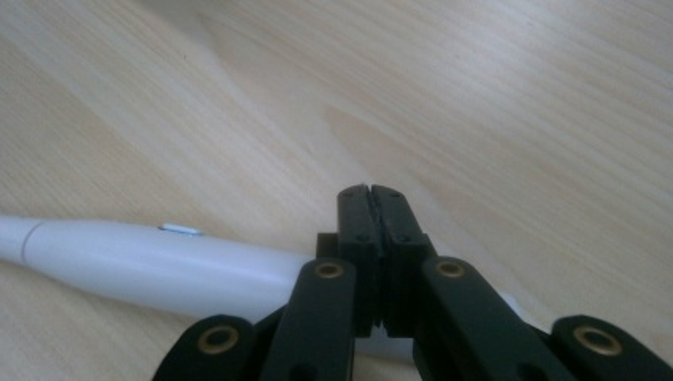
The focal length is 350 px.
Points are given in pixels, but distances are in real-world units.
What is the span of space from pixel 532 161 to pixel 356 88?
0.276ft

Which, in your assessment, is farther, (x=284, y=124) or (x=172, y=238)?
(x=284, y=124)

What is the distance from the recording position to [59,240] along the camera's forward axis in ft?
0.330

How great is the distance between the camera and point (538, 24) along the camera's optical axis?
0.181 meters

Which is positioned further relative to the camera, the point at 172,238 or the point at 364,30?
the point at 364,30

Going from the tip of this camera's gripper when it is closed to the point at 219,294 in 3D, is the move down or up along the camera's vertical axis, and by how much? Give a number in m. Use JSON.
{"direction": "down", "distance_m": 0.020}

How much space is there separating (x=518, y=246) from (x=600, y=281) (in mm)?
32

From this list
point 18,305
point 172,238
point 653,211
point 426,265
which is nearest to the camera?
point 426,265

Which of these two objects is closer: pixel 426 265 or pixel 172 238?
pixel 426 265

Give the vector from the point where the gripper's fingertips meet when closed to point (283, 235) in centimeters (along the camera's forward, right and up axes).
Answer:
(2.0, -2.9, -1.1)

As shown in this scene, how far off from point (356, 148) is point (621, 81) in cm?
13.7

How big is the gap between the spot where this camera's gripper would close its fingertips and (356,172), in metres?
0.034

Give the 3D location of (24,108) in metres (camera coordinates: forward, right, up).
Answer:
(0.150, -0.136, 0.036)

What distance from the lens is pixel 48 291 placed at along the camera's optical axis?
0.400 feet

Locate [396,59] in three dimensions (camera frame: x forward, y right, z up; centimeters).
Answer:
(16.8, 2.9, 6.4)

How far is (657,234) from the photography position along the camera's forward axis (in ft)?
0.451

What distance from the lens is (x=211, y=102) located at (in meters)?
0.154

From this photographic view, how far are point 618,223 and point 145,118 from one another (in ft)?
0.666

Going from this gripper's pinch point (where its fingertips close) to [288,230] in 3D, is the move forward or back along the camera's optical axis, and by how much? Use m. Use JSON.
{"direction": "forward", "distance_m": 0.021}

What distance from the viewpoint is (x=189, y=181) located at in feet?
0.457

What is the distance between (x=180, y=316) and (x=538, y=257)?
133 millimetres

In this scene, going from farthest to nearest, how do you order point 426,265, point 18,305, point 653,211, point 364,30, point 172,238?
point 364,30 > point 653,211 > point 18,305 > point 172,238 > point 426,265

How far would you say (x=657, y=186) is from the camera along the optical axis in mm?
146

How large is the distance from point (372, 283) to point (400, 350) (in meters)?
0.027

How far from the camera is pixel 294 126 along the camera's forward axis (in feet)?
0.495

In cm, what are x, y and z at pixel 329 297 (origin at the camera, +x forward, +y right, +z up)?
(6.3, -0.1, -2.0)

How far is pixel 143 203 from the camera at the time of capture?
13.5 centimetres
